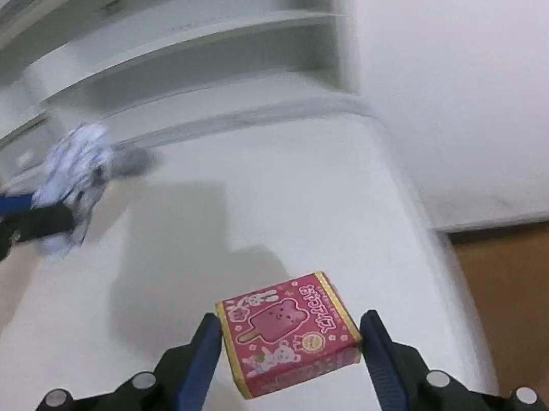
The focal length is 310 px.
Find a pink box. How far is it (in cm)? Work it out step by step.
Location: (290, 336)
Edges: (226, 353), (349, 315)
Span in pixels = sqrt((349 - 226)**2 + (353 - 315)**2) = 129 px
Physical span ~ 5.0 cm
Depth = focal length * physical span / span in pixels = 310 * 5.0 / 129 = 12.0 cm
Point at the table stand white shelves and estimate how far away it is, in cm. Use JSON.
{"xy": [188, 42], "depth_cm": 34.8}
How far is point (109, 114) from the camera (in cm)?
54.5
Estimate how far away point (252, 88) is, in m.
0.480
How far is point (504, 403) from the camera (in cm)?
6.5
